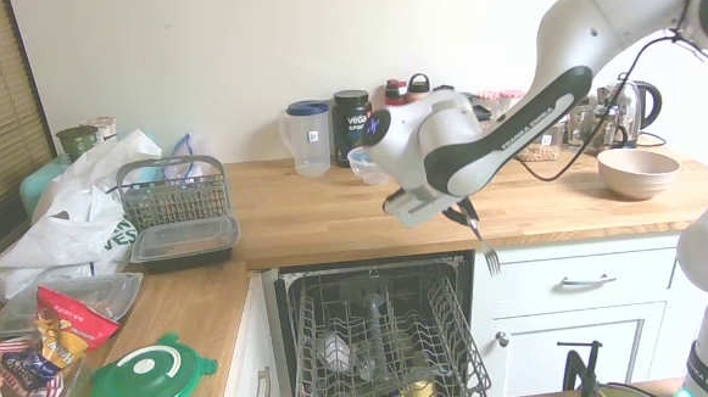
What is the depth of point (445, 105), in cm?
73.6
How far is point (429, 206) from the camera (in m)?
0.898
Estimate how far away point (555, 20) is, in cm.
63.5
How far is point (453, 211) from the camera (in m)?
0.932
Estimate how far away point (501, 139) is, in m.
0.652
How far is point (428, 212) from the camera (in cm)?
91.0
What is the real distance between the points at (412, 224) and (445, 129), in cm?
27.5
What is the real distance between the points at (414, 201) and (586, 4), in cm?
41.8
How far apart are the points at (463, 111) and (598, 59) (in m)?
0.191
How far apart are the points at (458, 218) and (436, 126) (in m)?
0.292
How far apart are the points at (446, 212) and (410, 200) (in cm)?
9.6
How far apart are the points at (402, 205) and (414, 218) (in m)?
0.050
